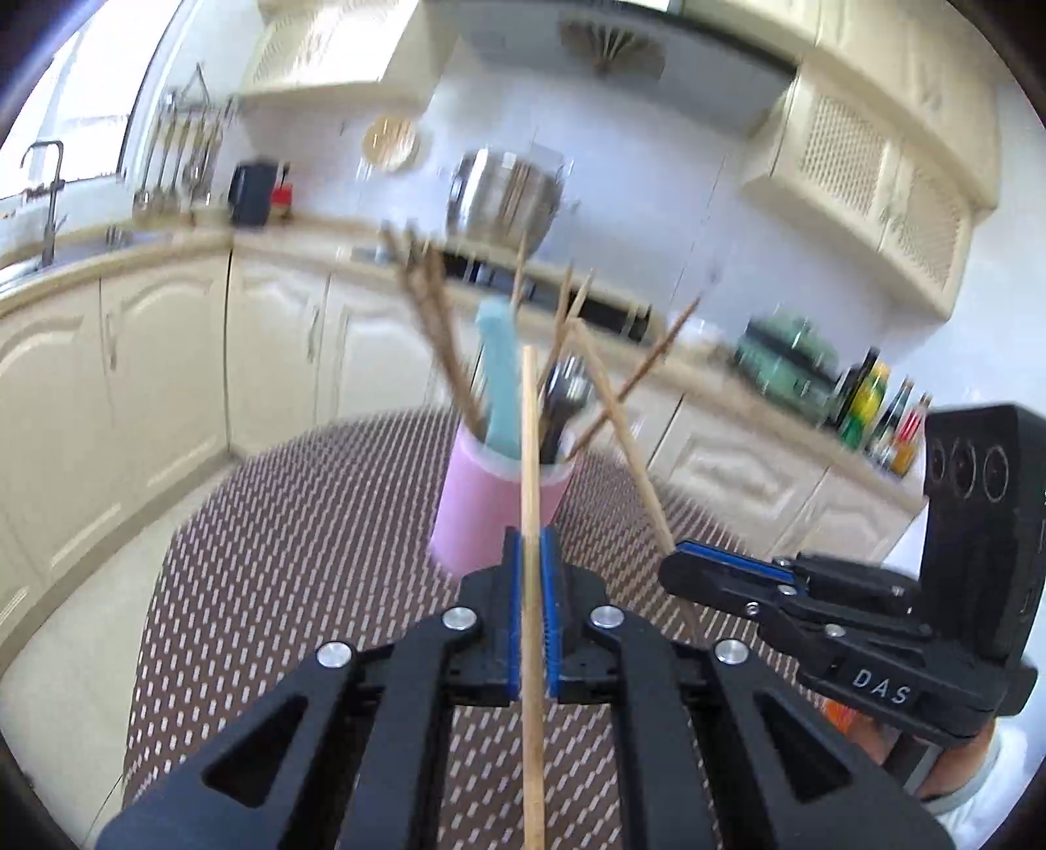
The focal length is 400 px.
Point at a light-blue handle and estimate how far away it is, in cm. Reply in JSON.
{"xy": [495, 320], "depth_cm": 21.1}
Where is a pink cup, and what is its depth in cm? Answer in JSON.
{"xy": [481, 506], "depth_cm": 26.1}
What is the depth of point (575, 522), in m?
0.398
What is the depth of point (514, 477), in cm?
24.4
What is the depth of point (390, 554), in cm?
29.1
